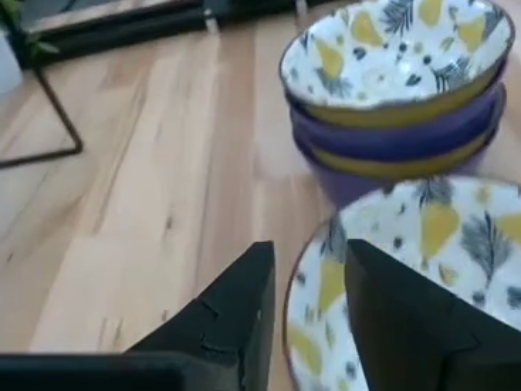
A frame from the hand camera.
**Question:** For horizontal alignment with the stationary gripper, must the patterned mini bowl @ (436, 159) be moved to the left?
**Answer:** Yes.

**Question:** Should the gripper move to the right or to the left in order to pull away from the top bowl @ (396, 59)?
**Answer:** Left.

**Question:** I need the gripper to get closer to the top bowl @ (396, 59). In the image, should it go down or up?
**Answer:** Up.

